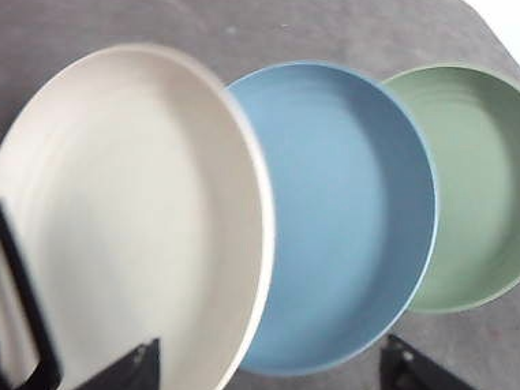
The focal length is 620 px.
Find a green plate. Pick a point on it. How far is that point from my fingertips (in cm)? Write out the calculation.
Where the fingertips would meet: at (272, 358), depth ≈ 13.3 cm
Green plate: at (490, 142), depth ≈ 48.8 cm
Forward = object depth − fingertip depth = 48.8 − 13.3 = 35.5 cm
Right of the fingertips ≈ 17.1 cm
Down from the fingertips ≈ -9.8 cm
Total distance = √(forward² + right² + down²) = √(35.5² + 17.1² + (-9.8)²) = 40.6 cm
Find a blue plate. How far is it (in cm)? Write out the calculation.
Location: (341, 146)
Edges: (329, 65), (342, 360)
Size in the image = √((342 − 329)² + (360 − 65)²) = 295 px
Real size ≈ 18.2 cm
Depth = focal length × real size / size in the image = 620 × 18.2 / 295 = 38.3 cm
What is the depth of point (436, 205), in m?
0.35
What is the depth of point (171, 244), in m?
0.32
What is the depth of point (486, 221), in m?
0.48
